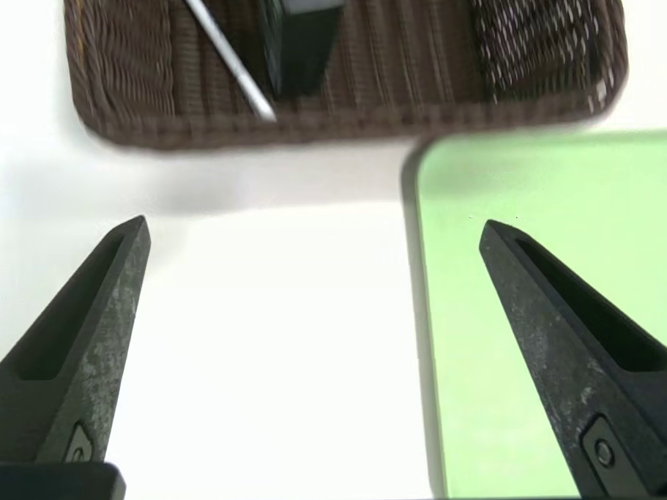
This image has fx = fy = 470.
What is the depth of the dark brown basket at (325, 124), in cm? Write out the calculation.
Physical size ~ 29.4 cm
Edge pixels: (69, 66), (626, 66)
Size in the image = 626 - 69 = 557 px
Depth = focal length * physical size / size in the image = 470 * 29.4 / 557 = 24.8 cm
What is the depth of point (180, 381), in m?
0.317
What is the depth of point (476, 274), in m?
0.326
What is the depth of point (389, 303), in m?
0.325
